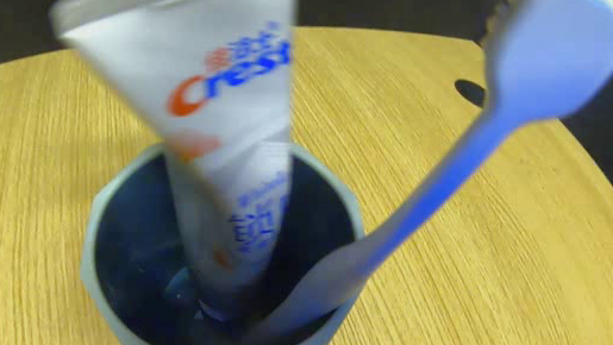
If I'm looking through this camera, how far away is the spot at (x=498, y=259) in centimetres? 26.2 centimeters
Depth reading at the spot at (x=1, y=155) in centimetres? 24.3 centimeters
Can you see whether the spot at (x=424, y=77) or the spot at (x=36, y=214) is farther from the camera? the spot at (x=424, y=77)
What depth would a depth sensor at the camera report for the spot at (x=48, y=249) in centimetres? 20.1 centimeters
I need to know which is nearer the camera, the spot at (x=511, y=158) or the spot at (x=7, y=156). the spot at (x=7, y=156)
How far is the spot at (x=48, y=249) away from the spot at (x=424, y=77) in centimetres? 40.7 centimeters
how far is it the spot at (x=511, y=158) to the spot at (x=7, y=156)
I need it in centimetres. 46.2 centimeters
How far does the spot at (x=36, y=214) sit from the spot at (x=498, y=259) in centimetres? 34.5 centimeters
